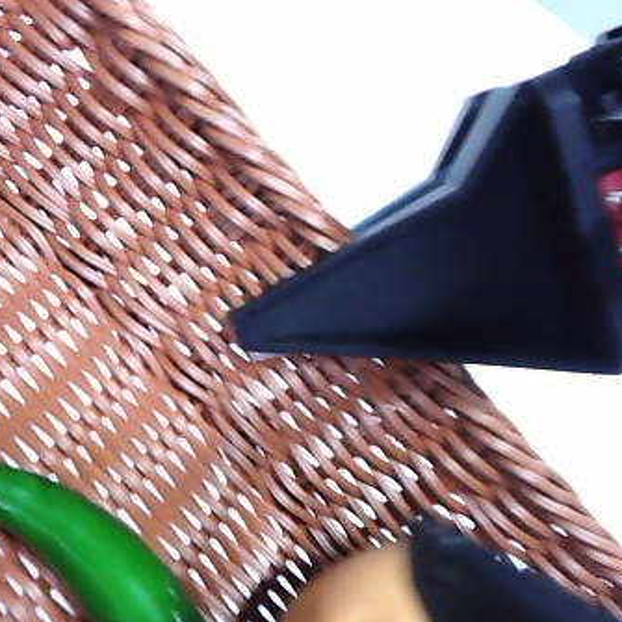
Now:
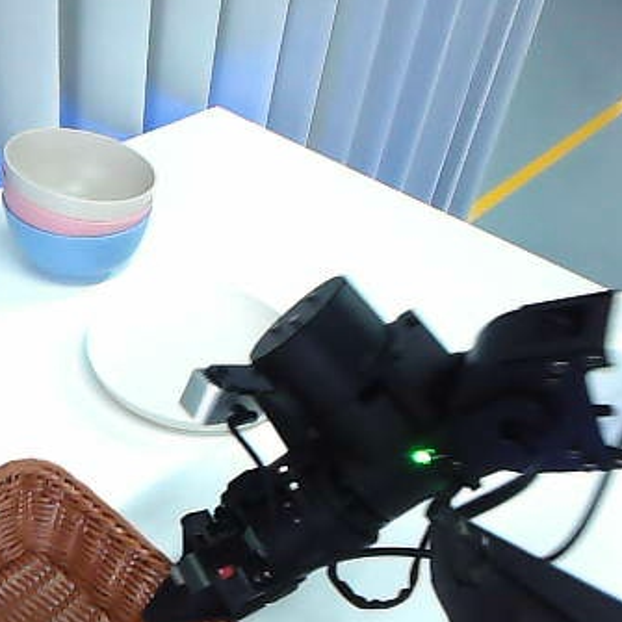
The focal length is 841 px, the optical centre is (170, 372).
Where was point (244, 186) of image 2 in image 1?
out of view
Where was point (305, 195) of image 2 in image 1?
out of view
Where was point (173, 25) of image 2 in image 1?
out of view
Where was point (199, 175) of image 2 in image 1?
out of view
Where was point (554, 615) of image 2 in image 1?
on the gripper
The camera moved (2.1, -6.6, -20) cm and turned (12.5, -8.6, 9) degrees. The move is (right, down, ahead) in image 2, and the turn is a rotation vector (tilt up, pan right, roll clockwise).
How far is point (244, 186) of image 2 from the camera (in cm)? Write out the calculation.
In image 1: out of view, so can't triangulate
Depth by eye ≈ 103.9 cm
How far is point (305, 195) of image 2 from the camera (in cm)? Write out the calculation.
In image 1: out of view, so can't triangulate
Depth by eye ≈ 103.4 cm
